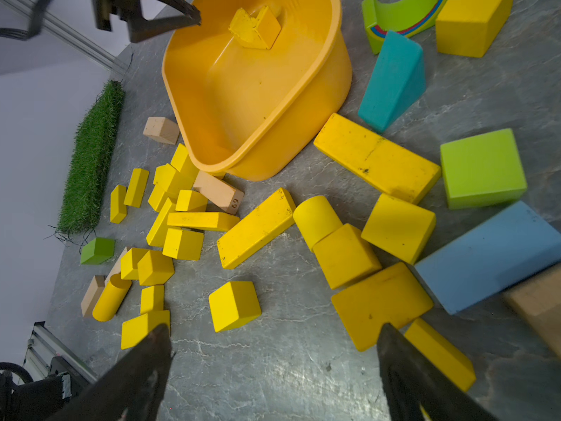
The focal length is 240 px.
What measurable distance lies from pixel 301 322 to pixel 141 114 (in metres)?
0.486

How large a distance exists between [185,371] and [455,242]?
10.59 inches

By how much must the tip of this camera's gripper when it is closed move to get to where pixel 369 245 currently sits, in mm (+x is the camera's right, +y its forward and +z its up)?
(63, 66, 27)

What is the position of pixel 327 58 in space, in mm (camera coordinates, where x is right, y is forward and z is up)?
(30, 152, 92)

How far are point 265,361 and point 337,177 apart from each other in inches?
6.14

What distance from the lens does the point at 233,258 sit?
0.224 metres

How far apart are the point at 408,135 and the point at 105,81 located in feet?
2.964

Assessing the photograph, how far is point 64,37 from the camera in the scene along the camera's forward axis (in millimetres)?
628

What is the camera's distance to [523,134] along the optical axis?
14.1 centimetres

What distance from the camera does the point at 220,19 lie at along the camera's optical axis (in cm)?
28.6

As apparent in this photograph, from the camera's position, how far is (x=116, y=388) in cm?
6.8

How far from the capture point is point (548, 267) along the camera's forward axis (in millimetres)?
117

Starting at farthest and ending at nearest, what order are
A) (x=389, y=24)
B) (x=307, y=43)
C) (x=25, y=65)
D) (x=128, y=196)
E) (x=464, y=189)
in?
(x=25, y=65), (x=128, y=196), (x=307, y=43), (x=389, y=24), (x=464, y=189)

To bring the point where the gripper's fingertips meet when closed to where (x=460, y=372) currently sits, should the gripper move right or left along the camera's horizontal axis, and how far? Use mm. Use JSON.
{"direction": "right", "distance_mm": 86}

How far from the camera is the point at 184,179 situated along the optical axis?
0.300m

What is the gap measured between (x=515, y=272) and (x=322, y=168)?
133 millimetres

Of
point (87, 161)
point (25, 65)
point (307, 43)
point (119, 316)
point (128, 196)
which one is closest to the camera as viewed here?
point (307, 43)

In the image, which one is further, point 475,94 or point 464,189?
point 475,94

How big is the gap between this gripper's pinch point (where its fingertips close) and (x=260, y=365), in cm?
13.0

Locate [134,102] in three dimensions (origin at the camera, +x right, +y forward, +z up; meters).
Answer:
(-0.322, 0.503, 0.223)

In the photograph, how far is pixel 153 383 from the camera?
86mm

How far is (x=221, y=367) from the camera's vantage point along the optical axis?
22.4 centimetres

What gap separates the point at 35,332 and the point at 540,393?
2.791 ft

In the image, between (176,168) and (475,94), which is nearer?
(475,94)

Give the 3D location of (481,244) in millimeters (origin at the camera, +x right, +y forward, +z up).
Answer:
(106, 129, -16)

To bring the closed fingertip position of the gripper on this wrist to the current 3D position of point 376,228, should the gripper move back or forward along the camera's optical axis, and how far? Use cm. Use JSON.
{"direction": "forward", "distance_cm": 4.9}

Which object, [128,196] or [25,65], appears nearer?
[128,196]
